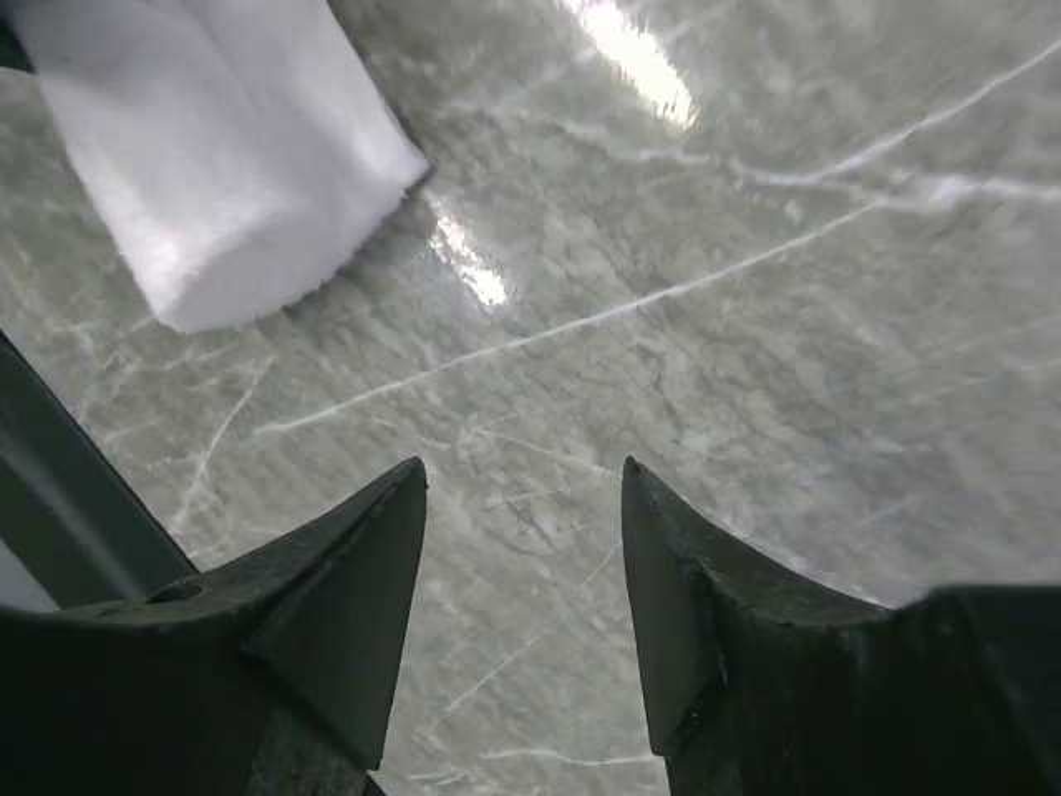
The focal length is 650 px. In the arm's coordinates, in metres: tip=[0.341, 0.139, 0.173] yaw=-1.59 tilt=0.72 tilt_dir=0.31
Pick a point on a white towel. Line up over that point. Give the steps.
White towel: at (241, 156)
Going straight down, the gripper lands at: (629, 367)
Error right in the image ≈ -0.146 m
Error up in the image ≈ 0.088 m
Image right, in the arm's axes = (cos(yaw), sin(yaw)) = (cos(-1.59), sin(-1.59)) = (-0.019, -1.000)
Image up, in the arm's axes = (-sin(yaw), cos(yaw)) = (1.000, -0.019)
Move = error right × image right + error up × image up = -0.146 × (-0.019, -1.000) + 0.088 × (1.000, -0.019) = (0.091, 0.144) m
New position = tip + move = (0.341, 0.139) + (0.091, 0.144) = (0.432, 0.283) m
Length of the move = √(0.091² + 0.144²) = 0.170 m
Lined up before moving (within 0.02 m)? 0.170 ≥ 0.02, so no
